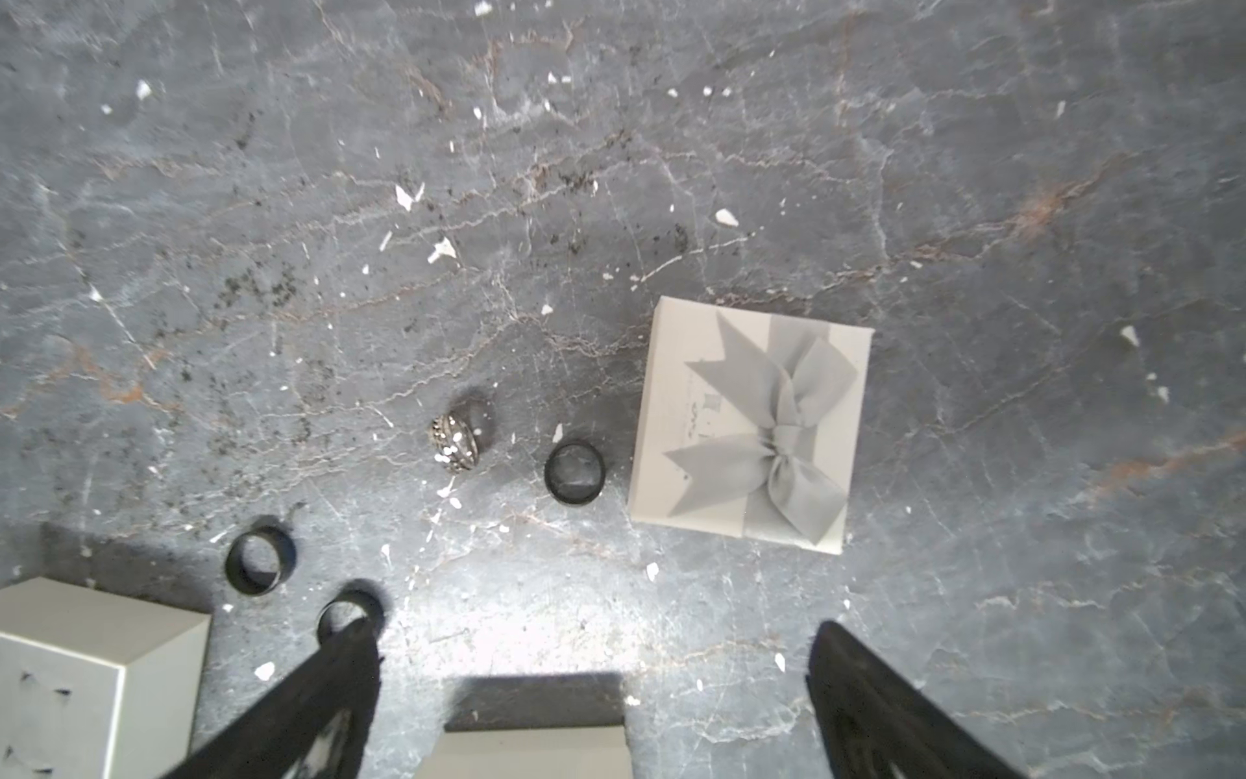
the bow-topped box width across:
76 mm
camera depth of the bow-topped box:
152 mm
